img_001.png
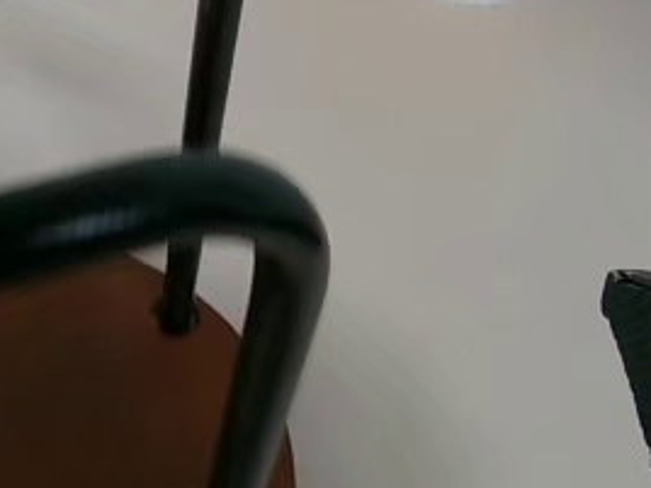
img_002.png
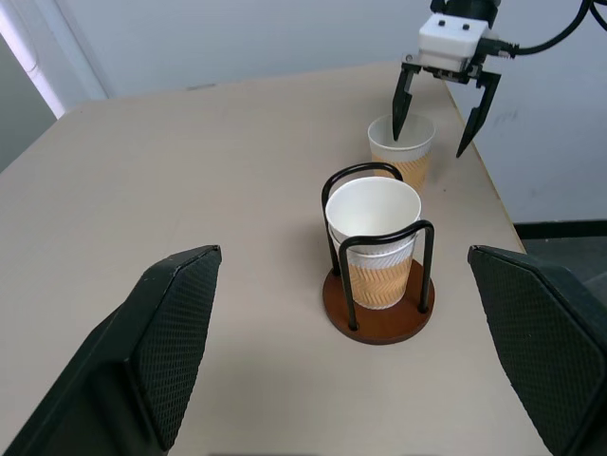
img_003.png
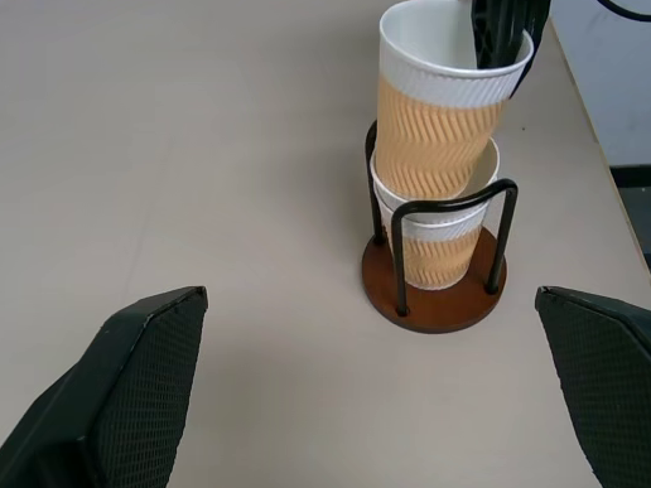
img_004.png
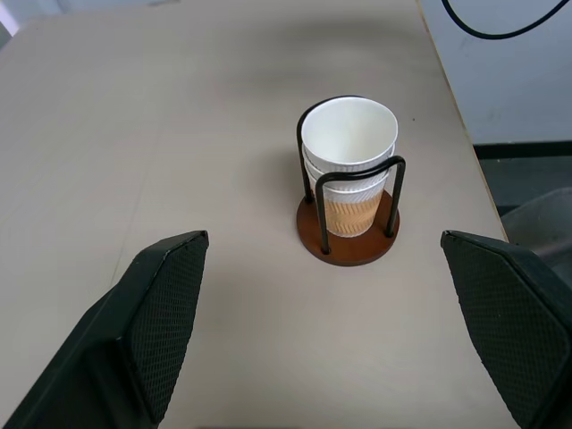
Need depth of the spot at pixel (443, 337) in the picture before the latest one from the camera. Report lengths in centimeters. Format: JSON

{"result_cm": 32.7}

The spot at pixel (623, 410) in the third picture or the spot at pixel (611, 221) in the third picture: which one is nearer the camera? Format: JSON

{"result": "spot at pixel (623, 410) in the third picture"}

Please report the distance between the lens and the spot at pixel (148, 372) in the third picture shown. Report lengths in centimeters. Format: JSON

{"result_cm": 7.2}

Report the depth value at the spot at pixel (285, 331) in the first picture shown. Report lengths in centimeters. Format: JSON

{"result_cm": 9.0}

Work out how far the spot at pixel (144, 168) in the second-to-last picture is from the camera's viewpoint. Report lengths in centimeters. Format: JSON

{"result_cm": 46.1}

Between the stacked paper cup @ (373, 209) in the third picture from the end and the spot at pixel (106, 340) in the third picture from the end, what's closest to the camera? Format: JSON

{"result": "spot at pixel (106, 340) in the third picture from the end"}

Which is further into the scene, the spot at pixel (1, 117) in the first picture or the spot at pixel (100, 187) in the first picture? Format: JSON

{"result": "spot at pixel (1, 117) in the first picture"}

